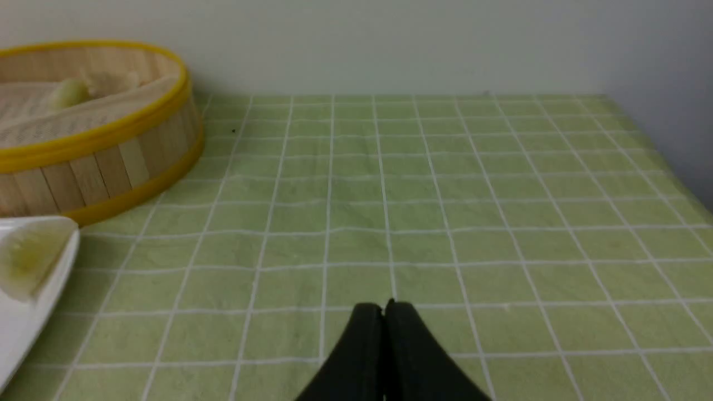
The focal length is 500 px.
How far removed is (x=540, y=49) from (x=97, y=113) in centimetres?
47.0

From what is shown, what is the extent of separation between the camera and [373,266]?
36.1 cm

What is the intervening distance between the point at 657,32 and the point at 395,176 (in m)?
0.355

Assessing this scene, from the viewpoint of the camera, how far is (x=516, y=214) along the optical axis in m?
0.412

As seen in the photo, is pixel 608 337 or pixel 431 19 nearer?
pixel 608 337

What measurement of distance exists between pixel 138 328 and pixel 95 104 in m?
0.272

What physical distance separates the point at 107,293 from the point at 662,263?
15.23 inches

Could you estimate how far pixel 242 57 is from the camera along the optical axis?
1.911 ft

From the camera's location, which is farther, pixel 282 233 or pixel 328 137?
pixel 328 137

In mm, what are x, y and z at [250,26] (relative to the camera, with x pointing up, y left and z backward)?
(203, 129, -561)

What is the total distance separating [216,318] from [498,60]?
433 millimetres

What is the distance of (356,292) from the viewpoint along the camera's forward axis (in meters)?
0.340

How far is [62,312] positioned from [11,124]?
0.259 metres

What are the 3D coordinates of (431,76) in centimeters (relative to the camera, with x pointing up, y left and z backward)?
(15.7, -7.6, -59.5)

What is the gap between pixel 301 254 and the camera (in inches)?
14.62

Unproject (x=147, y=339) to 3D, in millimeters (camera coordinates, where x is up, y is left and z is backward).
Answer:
(-79, 133, -309)

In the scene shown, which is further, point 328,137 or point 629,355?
point 328,137

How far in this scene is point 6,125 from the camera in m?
0.480

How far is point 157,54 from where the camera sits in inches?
20.77

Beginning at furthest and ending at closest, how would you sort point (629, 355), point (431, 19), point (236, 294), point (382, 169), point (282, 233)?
point (431, 19) > point (382, 169) > point (282, 233) > point (236, 294) > point (629, 355)

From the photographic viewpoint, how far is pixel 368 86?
0.602 meters

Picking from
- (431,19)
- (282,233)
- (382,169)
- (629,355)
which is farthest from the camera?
(431,19)

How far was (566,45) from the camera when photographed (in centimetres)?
57.3
